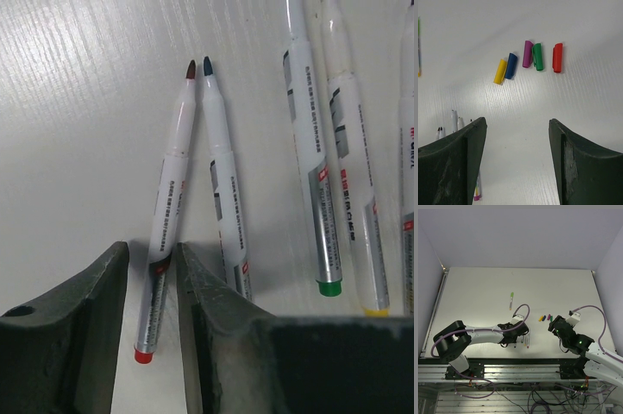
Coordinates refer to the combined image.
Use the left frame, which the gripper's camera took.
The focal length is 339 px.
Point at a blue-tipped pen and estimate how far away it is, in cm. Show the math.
Location: (223, 172)
Edges: (211, 181), (237, 177)
Size in pixels = sqrt((237 - 211)^2 + (181 - 177)^2) = 26 px
Actual size ≈ 1.0 cm
Depth = focal length * actual size / size in pixels = 339 * 1.0 / 26 = 13.0 cm
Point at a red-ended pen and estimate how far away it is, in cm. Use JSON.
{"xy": [176, 163], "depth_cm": 13.4}
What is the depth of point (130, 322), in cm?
16.2
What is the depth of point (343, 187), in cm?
13.1
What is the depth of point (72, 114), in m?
0.14
